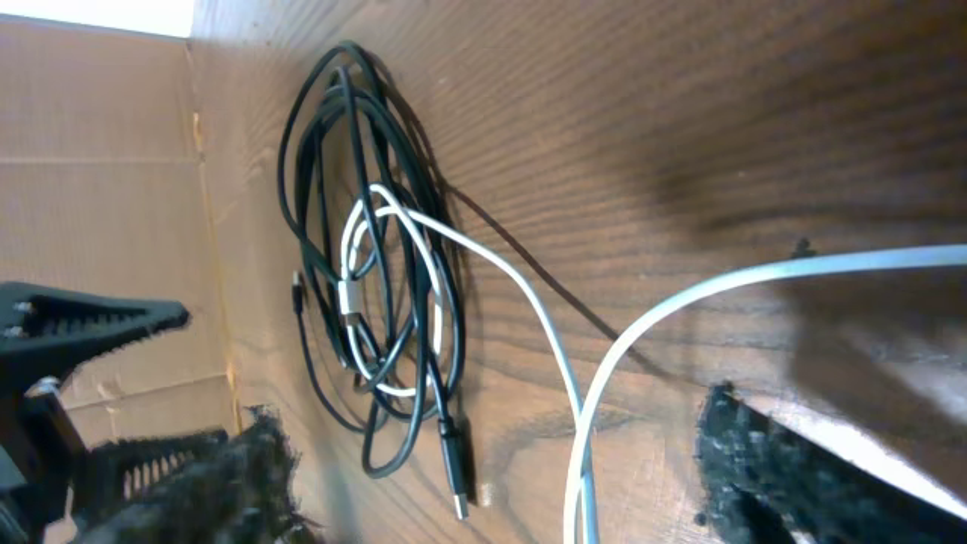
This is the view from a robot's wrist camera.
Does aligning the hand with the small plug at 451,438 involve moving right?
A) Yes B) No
B)
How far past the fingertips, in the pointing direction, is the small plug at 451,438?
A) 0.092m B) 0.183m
A)
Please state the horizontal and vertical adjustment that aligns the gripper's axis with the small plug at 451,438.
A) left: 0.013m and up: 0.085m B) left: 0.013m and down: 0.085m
B)
